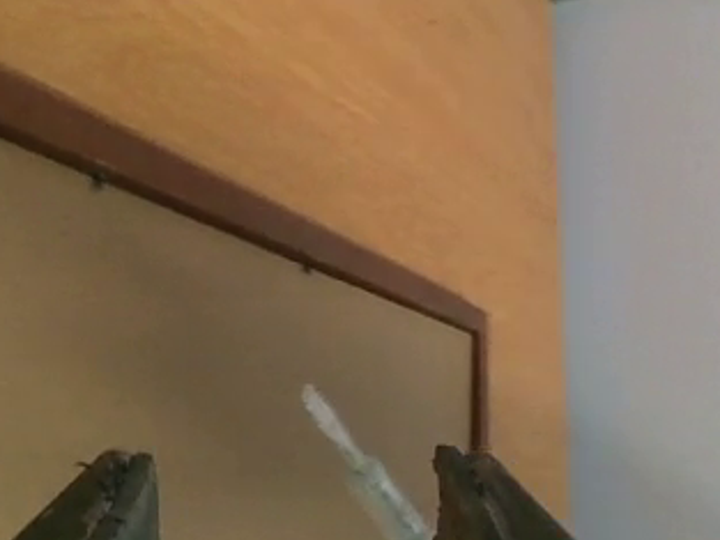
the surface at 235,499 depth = 34.5 centimetres
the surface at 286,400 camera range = 38.0 centimetres
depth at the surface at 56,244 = 27.0 centimetres
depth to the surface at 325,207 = 43.4 centimetres
